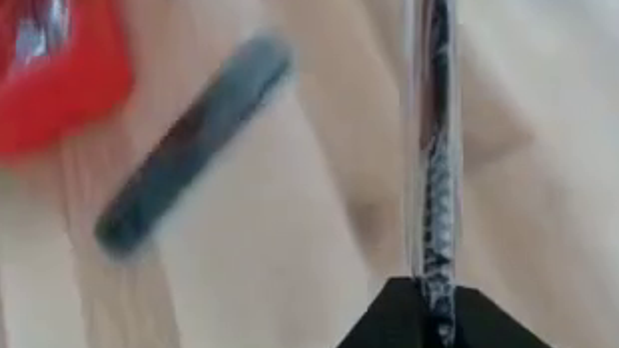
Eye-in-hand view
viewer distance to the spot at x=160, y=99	34.0 cm
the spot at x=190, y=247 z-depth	29.8 cm
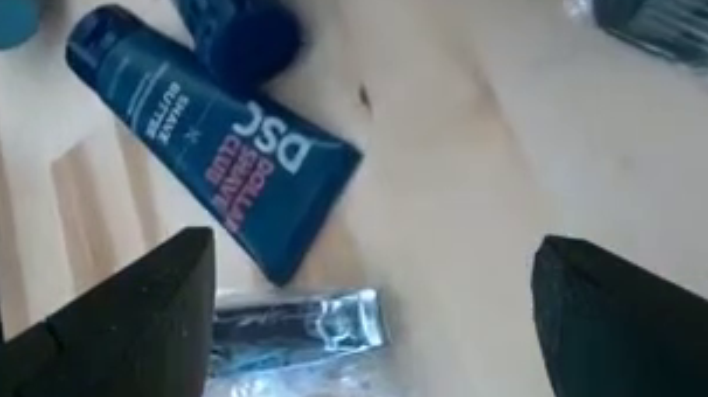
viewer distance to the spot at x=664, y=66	16.0 cm
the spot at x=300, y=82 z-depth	21.7 cm
